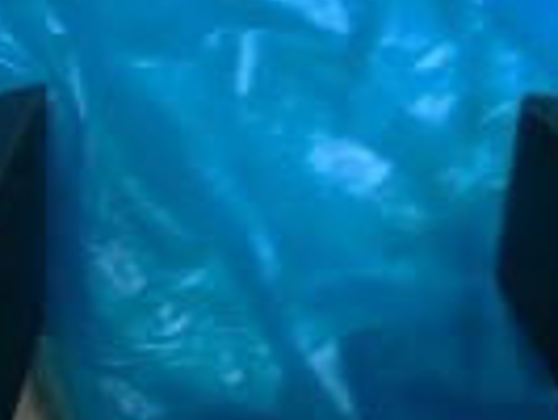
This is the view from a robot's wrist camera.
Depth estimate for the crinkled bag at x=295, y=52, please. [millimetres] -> 104 millimetres.
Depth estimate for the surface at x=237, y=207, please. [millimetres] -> 98 millimetres.
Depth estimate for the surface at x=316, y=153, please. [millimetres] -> 102 millimetres.
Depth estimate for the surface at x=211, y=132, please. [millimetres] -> 99 millimetres.
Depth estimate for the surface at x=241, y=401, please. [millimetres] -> 92 millimetres.
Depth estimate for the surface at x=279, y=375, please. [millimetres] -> 94 millimetres.
